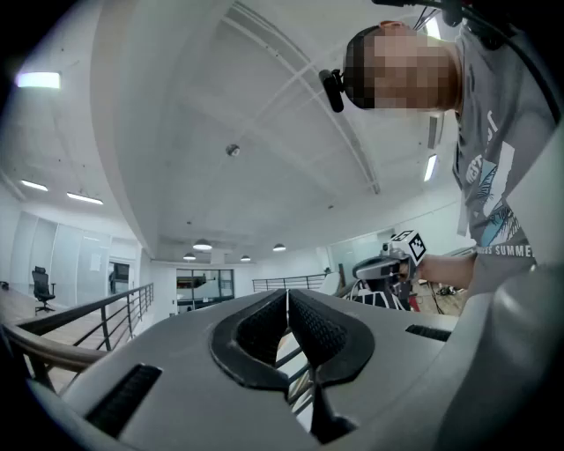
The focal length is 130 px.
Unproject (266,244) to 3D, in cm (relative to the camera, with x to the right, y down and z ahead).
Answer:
(-123.3, 118.0, 786.2)

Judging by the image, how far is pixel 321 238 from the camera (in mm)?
5696

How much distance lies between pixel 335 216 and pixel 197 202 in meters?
5.034

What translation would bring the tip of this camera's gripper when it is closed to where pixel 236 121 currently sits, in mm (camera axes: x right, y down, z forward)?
(-868, -1805, 1752)

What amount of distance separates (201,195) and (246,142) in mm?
2228

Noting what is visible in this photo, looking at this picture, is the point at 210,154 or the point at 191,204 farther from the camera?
the point at 191,204

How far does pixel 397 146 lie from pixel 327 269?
573.8 cm

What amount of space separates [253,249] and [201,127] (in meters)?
7.580

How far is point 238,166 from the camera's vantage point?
288.1cm

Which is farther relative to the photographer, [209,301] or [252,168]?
[209,301]

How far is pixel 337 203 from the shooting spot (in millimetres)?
5112

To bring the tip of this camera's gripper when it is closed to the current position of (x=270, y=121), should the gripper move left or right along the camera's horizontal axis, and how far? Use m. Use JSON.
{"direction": "left", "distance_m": 0.291}

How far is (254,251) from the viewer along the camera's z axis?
28.042 feet

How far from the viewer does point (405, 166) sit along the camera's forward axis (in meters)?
3.085

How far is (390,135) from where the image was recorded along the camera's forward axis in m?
2.124

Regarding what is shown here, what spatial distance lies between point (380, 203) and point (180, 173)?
20.291 feet

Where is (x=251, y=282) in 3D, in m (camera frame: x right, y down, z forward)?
(-2.577, 4.178, 9.054)

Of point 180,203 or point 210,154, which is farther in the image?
point 180,203

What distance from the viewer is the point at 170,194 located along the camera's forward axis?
3.106 m

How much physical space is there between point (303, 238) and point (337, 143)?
4.453 metres

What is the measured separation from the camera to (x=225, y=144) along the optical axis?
2281 mm

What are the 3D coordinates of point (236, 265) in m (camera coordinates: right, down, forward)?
(-3.415, 2.765, 8.488)

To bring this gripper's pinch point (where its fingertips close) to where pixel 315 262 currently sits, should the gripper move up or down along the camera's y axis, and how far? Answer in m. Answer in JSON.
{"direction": "down", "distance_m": 1.772}

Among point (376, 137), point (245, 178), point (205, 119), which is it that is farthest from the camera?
point (245, 178)

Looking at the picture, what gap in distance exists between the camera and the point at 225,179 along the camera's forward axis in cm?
314.6

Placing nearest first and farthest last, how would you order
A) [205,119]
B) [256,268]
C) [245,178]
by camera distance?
[205,119] → [245,178] → [256,268]

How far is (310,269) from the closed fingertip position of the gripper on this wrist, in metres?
6.727
